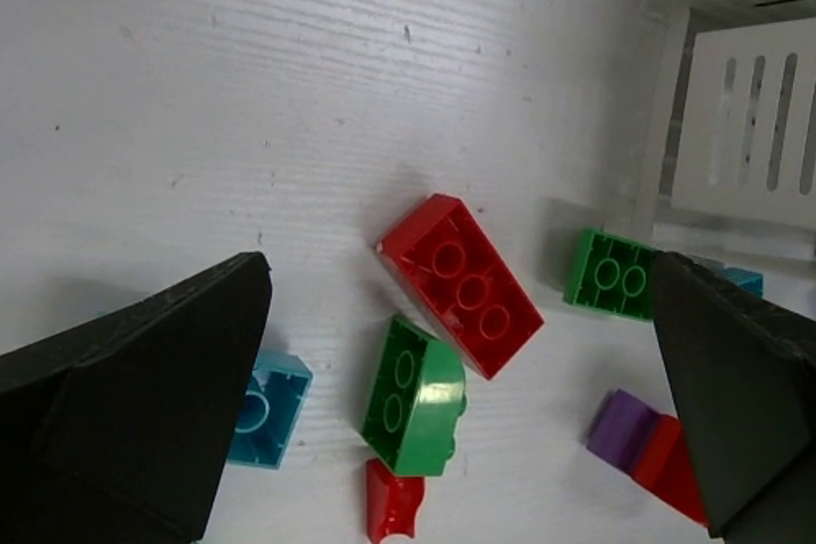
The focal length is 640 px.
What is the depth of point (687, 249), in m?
0.318
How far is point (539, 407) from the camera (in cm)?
28.1
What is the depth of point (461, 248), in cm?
22.7
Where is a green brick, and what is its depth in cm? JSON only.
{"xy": [420, 392], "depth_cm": 21.4}
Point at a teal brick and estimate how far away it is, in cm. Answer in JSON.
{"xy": [266, 408], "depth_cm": 19.7}
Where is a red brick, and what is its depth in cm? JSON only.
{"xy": [462, 282], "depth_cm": 23.0}
